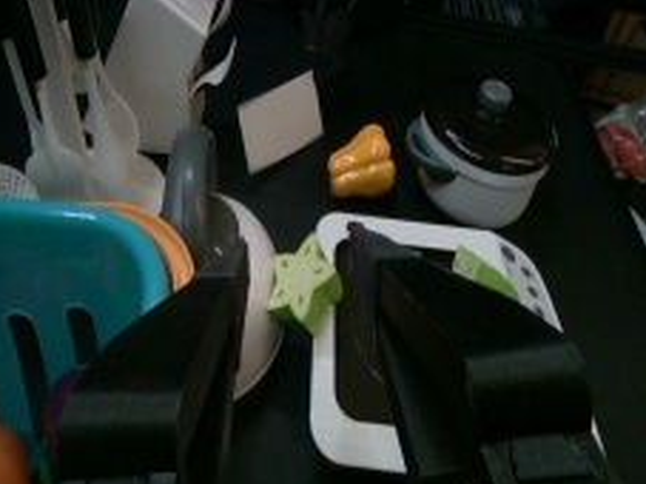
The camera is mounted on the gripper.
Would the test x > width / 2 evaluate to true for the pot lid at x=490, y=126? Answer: Yes
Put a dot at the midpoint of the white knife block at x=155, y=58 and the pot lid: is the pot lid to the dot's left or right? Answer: Right
